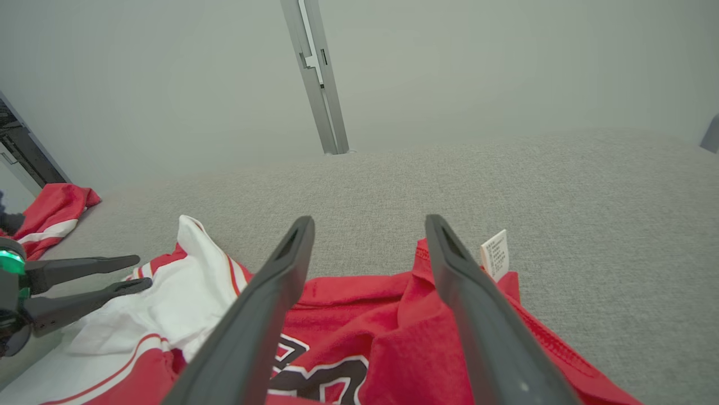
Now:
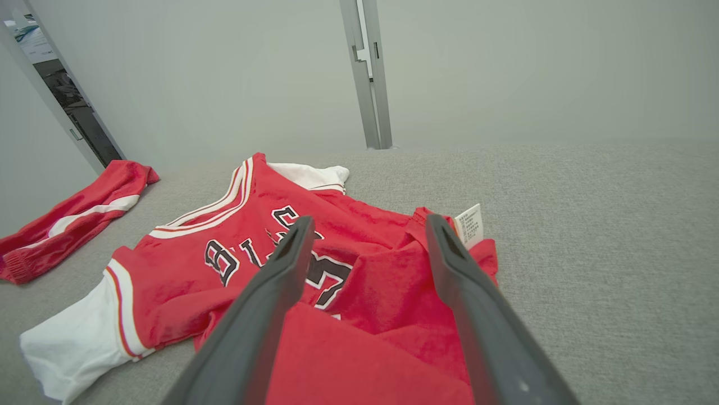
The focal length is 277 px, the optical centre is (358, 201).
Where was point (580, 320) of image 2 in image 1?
hidden
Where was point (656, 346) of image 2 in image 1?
[567, 324]
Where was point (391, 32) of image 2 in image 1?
[336, 38]
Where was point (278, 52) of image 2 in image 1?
[225, 61]
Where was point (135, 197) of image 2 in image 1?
[72, 221]
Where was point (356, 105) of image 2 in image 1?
[309, 111]
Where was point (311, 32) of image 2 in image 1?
[257, 40]
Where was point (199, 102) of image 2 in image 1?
[144, 115]
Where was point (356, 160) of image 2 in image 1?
[305, 167]
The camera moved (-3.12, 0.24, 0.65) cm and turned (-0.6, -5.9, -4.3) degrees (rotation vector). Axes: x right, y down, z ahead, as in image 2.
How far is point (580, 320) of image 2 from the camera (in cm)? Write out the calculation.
Match in image 1: hidden, so can't triangulate
Depth by eye: about 17.3 cm
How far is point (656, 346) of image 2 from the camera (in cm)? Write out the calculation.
Match in image 1: (567, 324)
Lens distortion: too large to triangulate
Depth by eye: about 15.3 cm
